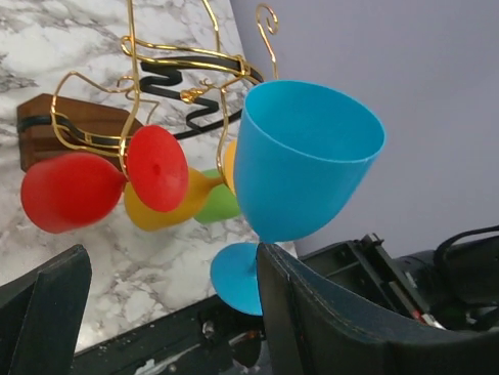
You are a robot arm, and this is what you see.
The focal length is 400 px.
The distance separating the blue plastic goblet at x=309, y=140 from the fingertips is 17 cm.
